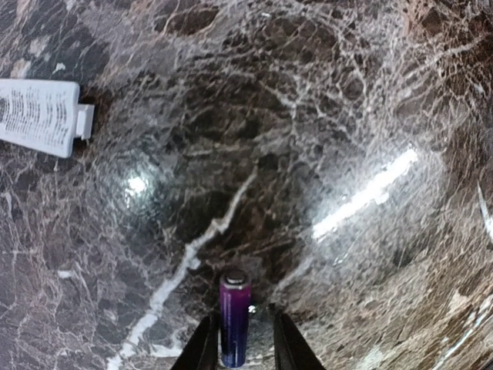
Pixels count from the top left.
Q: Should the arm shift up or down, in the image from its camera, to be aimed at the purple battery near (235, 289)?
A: up
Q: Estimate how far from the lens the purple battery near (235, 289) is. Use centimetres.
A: 8.2
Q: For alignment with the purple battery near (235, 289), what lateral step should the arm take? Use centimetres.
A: 0.4 to the left
